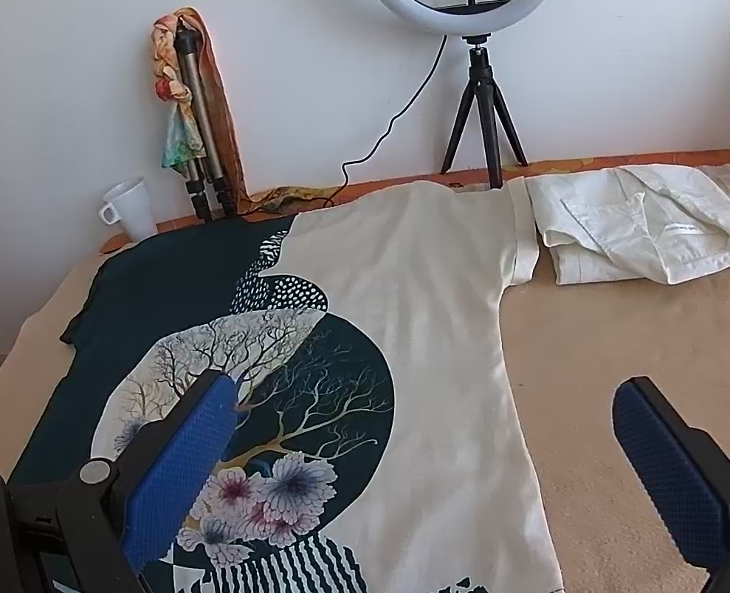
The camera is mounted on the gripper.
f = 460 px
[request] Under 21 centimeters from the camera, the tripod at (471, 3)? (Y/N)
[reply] N
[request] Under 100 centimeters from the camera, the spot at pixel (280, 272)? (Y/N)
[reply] Y
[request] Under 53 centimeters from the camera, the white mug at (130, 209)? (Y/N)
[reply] N
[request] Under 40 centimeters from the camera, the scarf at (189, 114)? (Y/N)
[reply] N
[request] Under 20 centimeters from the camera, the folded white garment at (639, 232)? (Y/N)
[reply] N
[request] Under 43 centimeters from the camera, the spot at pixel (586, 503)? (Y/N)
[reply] Y
